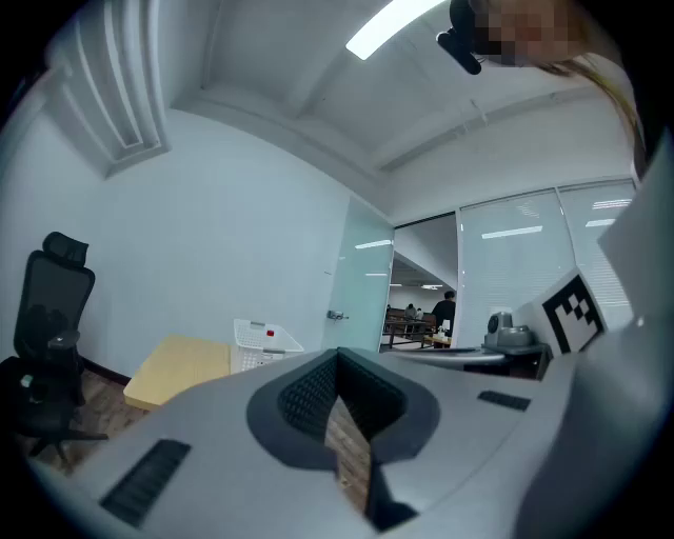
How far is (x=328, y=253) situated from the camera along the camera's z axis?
1635mm

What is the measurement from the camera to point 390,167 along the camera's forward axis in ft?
7.937

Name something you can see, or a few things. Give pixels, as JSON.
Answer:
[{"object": "table", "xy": [179, 368]}]

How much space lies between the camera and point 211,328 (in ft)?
3.287

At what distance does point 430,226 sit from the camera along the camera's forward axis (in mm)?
2782

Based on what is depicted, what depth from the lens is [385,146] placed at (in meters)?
2.055

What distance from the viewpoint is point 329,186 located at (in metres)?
1.680

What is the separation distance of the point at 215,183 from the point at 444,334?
12.593 feet

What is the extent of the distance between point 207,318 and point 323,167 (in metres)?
2.108

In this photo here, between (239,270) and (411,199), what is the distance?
7.634ft

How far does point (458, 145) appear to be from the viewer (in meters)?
1.573

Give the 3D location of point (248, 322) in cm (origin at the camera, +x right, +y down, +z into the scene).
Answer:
(-45.9, 27.8, 75.0)

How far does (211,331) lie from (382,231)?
216.4 cm

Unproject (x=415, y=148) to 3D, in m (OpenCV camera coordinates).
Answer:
(1.243, -1.889, 1.978)

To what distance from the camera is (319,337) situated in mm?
1540

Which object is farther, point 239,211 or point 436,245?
point 436,245

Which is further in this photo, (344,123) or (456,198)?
(344,123)

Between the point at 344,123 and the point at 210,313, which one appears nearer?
the point at 210,313
